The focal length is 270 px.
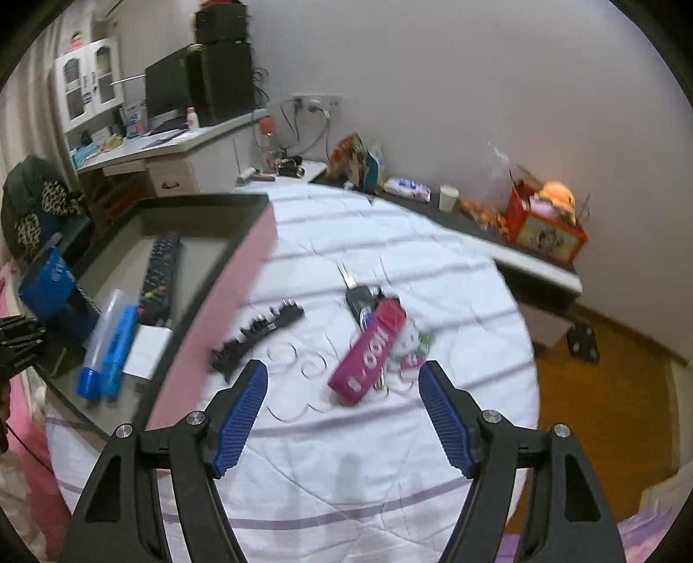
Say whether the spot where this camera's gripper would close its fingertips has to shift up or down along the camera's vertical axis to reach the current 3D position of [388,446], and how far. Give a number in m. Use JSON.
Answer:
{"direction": "down", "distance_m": 0.066}

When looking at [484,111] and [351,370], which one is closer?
[351,370]

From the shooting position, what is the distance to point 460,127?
0.803 meters

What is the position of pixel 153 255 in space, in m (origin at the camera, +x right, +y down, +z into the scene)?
(-0.231, -0.051, 0.266)

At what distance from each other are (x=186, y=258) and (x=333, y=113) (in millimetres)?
1009

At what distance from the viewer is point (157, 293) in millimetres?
220

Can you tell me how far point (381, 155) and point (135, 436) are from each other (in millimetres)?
1179

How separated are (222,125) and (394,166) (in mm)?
740

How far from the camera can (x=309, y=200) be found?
0.374 m

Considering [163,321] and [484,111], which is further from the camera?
[484,111]

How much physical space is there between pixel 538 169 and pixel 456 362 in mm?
1059

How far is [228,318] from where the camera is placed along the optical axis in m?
0.223

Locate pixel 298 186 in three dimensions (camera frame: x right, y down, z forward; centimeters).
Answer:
(-7.0, -18.1, 40.7)

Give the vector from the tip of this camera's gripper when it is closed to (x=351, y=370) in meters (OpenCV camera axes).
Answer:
(0.005, 0.014, 0.048)

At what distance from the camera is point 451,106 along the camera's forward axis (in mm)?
757

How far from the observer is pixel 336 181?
1.087 m

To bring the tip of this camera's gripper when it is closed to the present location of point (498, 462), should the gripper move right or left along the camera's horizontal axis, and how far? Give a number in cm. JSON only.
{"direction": "right", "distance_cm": 4.1}

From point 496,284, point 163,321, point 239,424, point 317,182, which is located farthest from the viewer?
point 317,182

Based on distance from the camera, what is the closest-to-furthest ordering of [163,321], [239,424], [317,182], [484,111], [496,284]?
[239,424] < [163,321] < [496,284] < [484,111] < [317,182]

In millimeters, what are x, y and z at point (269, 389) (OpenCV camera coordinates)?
(-55, 71, 191)

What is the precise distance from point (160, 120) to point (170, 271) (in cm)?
174.5

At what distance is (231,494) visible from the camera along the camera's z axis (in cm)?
13.3

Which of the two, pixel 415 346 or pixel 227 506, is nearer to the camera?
pixel 227 506

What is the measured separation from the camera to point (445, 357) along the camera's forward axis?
0.678 ft

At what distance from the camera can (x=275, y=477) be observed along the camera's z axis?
14.5 centimetres

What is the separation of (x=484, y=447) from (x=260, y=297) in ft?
0.756

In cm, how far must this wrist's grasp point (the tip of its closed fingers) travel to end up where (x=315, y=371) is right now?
7.9
